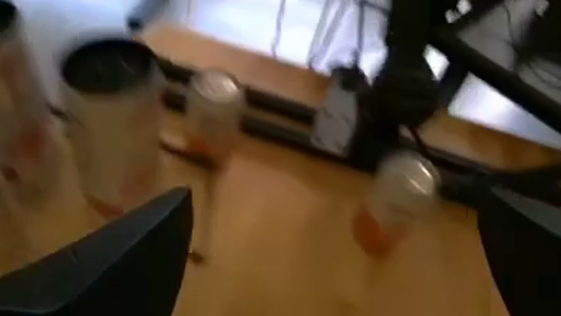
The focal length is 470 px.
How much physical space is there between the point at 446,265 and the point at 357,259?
115 mm

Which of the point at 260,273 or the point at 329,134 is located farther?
the point at 329,134

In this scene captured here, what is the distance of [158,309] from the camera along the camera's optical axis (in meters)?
0.089

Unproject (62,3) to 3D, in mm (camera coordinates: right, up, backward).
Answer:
(-966, 684, -2020)

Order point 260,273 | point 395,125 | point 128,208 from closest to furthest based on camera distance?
point 128,208, point 260,273, point 395,125

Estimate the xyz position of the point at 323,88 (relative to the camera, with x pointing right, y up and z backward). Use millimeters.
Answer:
(68, 110, -724)

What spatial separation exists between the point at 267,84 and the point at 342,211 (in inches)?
9.20

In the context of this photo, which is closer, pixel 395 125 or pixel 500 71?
pixel 395 125

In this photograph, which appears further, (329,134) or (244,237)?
(329,134)

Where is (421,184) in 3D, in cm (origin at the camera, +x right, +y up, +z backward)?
(14.8, -2.7, -48.8)

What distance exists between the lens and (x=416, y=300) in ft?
1.770

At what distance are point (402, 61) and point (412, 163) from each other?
5.48 inches

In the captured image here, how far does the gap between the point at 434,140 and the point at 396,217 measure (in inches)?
9.27

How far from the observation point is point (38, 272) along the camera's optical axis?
0.224ft

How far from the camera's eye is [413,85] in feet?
1.824

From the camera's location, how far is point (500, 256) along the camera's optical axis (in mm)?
97

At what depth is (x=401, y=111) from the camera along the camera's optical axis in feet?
1.864

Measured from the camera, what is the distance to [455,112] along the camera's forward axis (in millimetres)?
771

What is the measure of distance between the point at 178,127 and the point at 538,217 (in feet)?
1.911

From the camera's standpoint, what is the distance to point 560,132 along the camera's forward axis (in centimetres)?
74.1

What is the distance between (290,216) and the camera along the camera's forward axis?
1.900ft

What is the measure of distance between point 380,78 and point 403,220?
17.8 centimetres

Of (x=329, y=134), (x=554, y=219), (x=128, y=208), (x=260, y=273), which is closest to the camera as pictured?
(x=554, y=219)
